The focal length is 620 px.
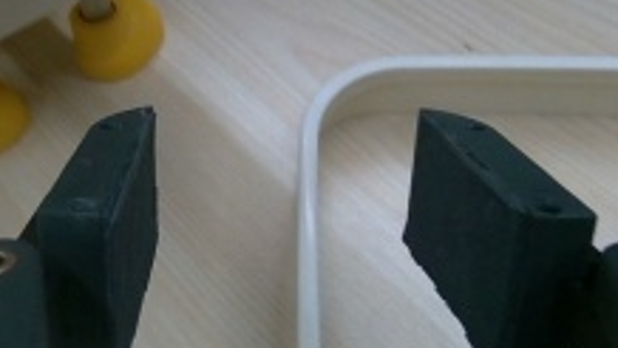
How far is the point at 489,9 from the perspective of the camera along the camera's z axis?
0.964ft

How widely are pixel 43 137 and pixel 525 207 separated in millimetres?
211

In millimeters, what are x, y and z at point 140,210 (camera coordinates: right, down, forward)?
(-24, 5, 85)

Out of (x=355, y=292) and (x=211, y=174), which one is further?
(x=211, y=174)

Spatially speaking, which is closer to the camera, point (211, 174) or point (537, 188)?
point (537, 188)

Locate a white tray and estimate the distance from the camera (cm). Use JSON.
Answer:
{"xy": [537, 80], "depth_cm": 24.4}

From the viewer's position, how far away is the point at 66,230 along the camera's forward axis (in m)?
0.07

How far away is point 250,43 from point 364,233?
10.5 centimetres

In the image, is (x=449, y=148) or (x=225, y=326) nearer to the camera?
(x=449, y=148)

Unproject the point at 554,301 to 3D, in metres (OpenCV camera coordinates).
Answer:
(0.029, 0.015, 0.080)

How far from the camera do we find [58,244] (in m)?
0.07

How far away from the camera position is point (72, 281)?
0.232 feet

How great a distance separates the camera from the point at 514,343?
0.08 metres

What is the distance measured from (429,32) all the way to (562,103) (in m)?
0.06

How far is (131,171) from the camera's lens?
0.08 m

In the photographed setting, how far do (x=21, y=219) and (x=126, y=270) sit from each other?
0.16 meters

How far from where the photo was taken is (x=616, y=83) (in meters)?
0.25

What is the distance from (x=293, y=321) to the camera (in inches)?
8.10
